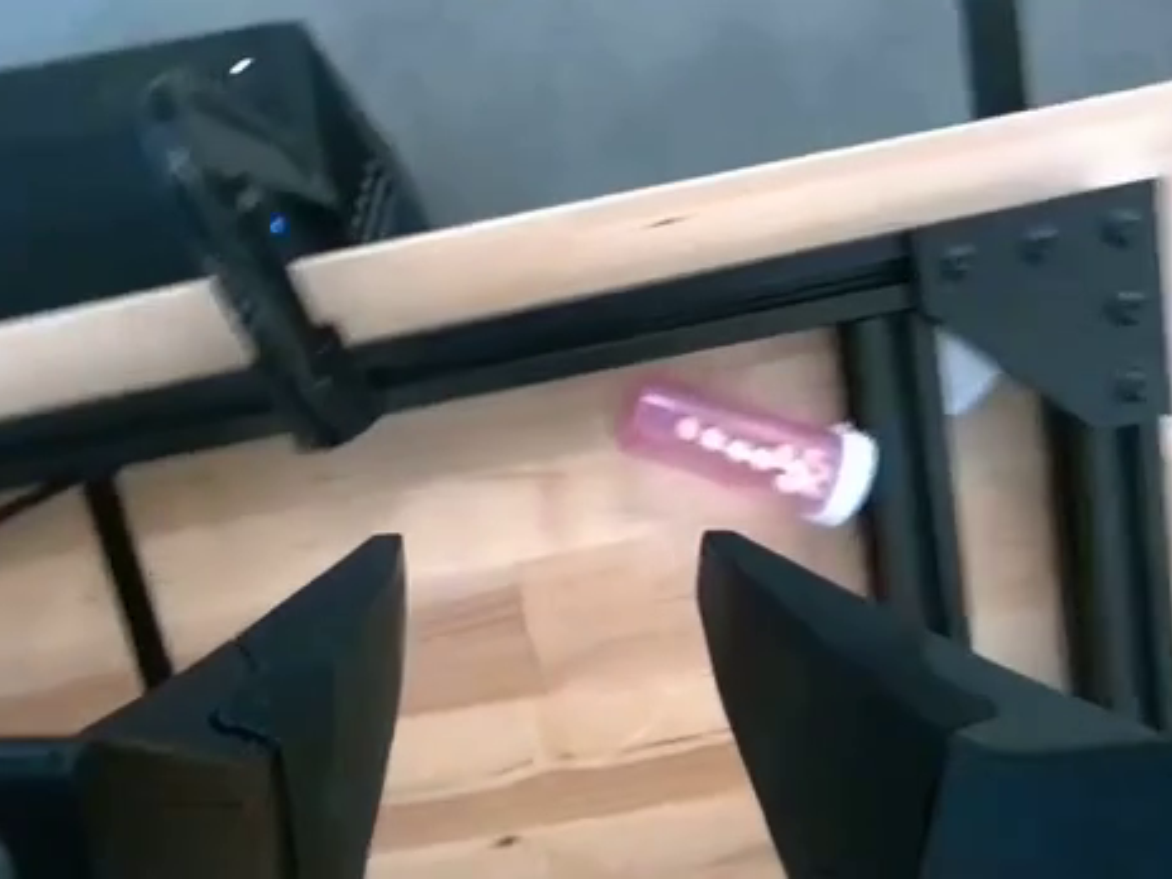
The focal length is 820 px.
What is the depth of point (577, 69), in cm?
100.6
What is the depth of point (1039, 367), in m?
0.206
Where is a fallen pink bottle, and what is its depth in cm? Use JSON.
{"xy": [746, 445], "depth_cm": 23.4}
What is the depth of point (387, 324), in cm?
23.2
